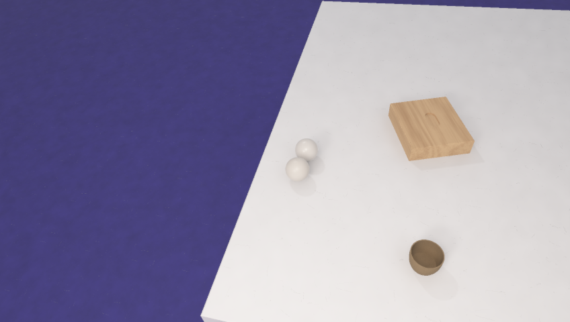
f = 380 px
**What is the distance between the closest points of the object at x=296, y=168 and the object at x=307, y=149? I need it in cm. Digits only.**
0.8

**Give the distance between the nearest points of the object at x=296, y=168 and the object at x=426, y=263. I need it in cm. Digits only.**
20.9

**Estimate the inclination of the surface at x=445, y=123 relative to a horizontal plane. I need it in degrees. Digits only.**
0

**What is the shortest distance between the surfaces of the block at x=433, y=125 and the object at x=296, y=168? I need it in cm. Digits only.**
18.3

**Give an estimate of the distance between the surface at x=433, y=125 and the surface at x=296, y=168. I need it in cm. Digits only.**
27.8

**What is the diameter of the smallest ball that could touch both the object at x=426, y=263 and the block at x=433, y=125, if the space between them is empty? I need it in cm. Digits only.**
18.4

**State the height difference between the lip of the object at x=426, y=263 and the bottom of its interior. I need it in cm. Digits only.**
2.8

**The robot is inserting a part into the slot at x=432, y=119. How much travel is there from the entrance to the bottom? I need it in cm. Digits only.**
0.4

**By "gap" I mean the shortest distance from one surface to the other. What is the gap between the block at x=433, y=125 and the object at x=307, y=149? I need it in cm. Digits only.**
16.0

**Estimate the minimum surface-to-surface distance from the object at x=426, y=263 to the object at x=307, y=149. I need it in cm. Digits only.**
23.4

